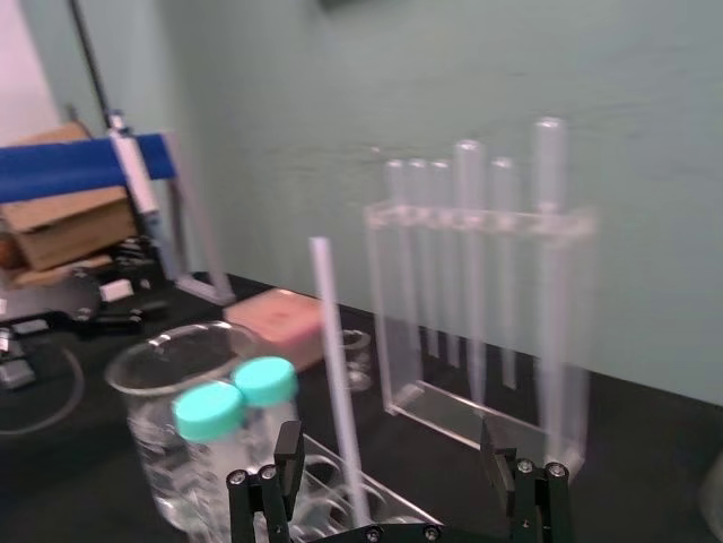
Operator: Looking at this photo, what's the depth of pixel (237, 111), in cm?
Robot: 113.1 cm
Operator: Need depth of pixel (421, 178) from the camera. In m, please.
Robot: 0.314 m
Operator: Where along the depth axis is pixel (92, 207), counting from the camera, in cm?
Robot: 170.3 cm
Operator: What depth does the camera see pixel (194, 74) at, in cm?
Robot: 120.9 cm
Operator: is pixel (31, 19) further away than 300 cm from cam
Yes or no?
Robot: no
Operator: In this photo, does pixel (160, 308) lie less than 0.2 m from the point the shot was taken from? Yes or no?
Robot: no
